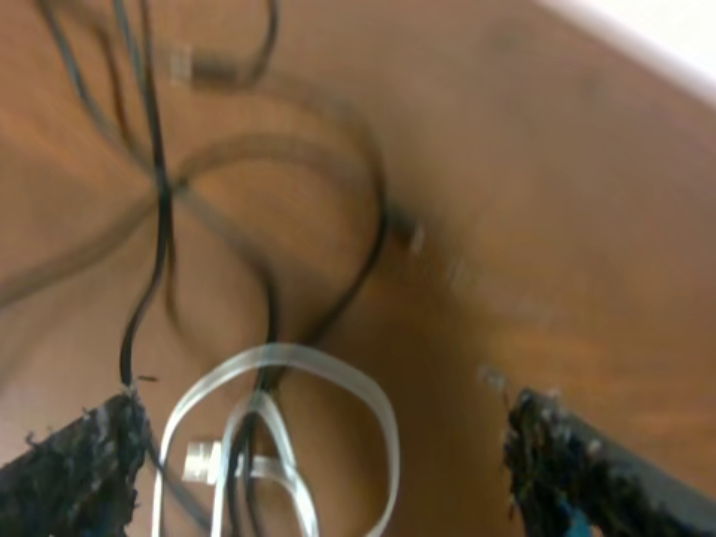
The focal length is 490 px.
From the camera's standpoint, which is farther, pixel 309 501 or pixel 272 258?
pixel 272 258

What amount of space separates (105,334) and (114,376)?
0.072 feet

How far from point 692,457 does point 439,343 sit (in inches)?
8.00

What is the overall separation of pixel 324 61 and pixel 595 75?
0.844ft

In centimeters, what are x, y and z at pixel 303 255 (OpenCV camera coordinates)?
(-3.3, -0.8, 29.2)

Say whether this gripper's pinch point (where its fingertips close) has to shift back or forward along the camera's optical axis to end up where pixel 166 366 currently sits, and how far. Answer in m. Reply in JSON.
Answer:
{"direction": "forward", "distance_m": 0.150}

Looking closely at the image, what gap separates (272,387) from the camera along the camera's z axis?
0.858 feet

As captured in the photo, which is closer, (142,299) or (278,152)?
(142,299)

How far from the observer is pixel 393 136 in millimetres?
344

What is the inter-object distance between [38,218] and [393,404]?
22.2 centimetres

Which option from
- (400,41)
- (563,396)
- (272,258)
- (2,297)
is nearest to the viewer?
(2,297)

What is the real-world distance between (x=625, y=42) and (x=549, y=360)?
327 mm

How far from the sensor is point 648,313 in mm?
380

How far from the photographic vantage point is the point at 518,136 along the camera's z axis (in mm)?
388

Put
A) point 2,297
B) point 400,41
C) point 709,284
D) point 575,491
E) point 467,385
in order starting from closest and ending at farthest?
point 575,491 < point 2,297 < point 467,385 < point 400,41 < point 709,284

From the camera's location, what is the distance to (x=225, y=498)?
237mm

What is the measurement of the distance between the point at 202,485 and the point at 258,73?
254mm

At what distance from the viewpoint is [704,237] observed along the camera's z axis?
0.430 metres

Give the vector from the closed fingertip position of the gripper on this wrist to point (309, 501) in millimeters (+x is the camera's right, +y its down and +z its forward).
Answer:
(-17, 88, 157)

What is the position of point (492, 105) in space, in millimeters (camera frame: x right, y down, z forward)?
(105, -128, 389)

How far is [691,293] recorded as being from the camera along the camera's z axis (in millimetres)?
403

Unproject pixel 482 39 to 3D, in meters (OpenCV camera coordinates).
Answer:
(0.102, -0.189, 0.408)

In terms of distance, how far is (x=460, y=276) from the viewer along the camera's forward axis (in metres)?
0.328

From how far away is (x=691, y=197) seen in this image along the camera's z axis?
17.33 inches

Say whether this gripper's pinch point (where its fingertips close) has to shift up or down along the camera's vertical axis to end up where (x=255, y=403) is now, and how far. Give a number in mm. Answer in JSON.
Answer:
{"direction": "down", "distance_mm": 38}

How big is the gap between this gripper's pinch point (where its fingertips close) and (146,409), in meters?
0.175
